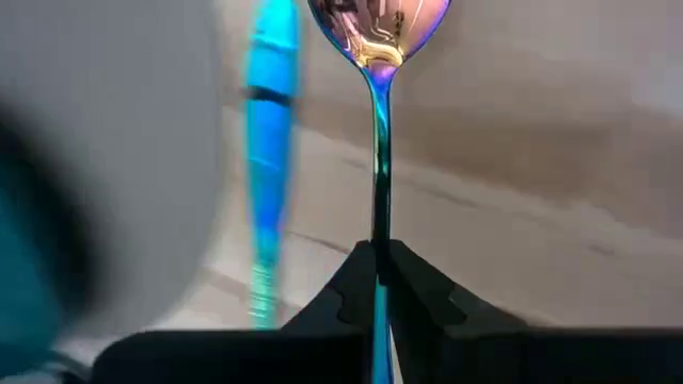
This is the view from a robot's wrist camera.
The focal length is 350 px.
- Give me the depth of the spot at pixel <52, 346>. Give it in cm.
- approximately 22.5 cm
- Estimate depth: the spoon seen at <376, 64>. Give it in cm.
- approximately 9.3 cm
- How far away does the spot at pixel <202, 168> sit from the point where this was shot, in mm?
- approximately 162 mm
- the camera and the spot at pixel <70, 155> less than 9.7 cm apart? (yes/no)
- no
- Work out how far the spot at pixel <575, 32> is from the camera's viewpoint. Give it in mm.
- approximately 99 mm
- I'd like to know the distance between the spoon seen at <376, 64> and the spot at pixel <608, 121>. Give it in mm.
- approximately 74 mm
